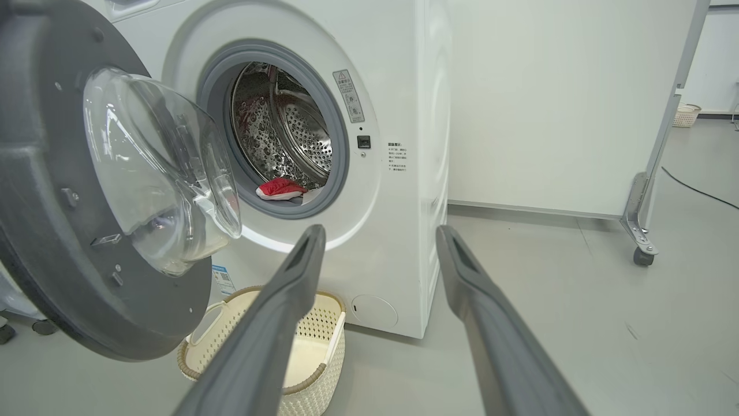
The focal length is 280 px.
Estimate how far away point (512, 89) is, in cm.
80.2
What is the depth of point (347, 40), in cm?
36.7
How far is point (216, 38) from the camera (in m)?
0.443
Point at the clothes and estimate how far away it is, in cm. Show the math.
Location: (280, 188)
Edges: (256, 189), (305, 189)
Apparent size = 305 - 256 = 49 px
True size: about 10.3 cm
Distance from the camera = focal length * true size / apparent size = 280 * 10.3 / 49 = 58.9 cm
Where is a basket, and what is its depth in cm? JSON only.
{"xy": [312, 346], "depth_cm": 64.5}
